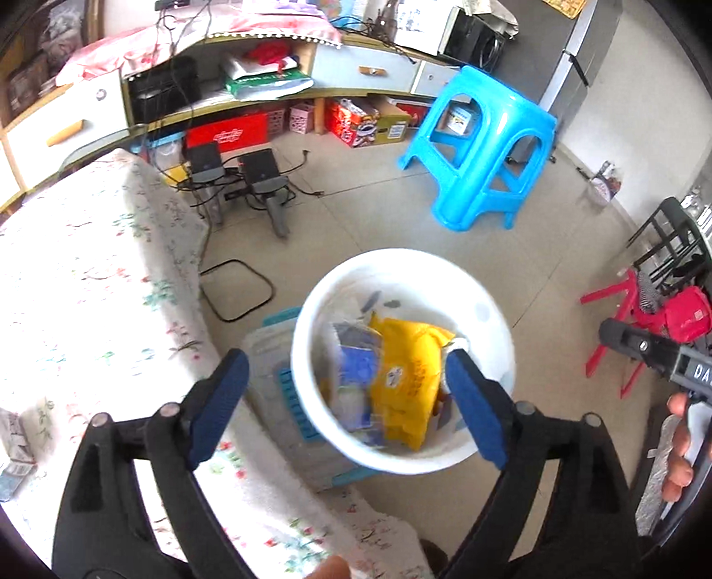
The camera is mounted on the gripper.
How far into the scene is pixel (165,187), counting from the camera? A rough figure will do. 329 mm
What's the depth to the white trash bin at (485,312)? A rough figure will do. 235 mm
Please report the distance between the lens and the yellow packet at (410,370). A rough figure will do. 242 mm
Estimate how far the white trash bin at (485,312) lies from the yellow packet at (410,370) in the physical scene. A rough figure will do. 91 mm
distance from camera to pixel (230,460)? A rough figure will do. 122 mm
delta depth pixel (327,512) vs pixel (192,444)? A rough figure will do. 69 mm
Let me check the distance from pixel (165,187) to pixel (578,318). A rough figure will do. 1227 mm
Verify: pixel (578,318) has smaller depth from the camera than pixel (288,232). nope
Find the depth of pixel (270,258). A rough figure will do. 597 mm
